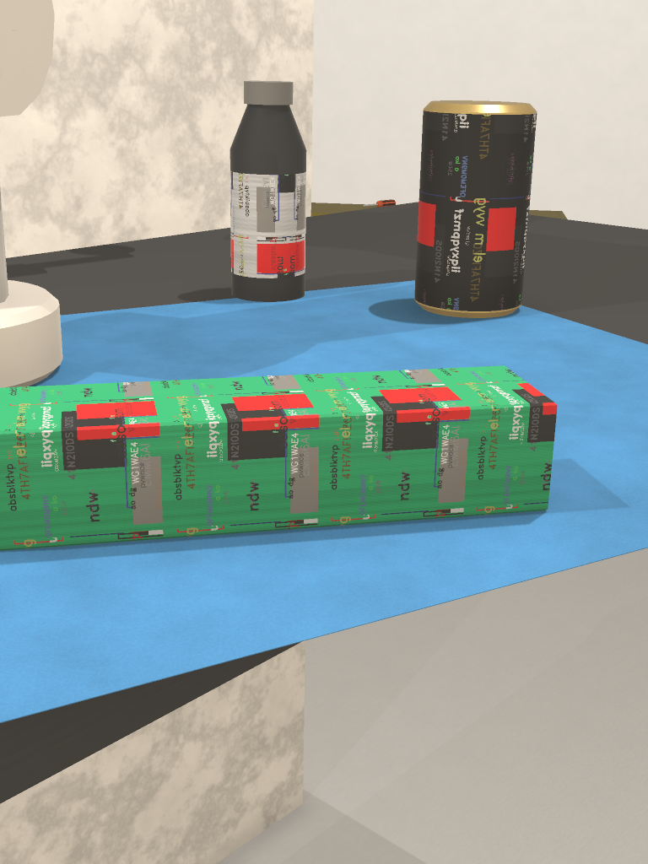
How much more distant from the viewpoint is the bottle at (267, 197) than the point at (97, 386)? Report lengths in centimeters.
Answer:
28.9
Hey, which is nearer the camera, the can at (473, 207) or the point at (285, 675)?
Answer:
can at (473, 207)
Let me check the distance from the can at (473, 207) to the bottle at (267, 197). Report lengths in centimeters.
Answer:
12.6
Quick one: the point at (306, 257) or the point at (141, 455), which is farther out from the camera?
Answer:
point at (306, 257)
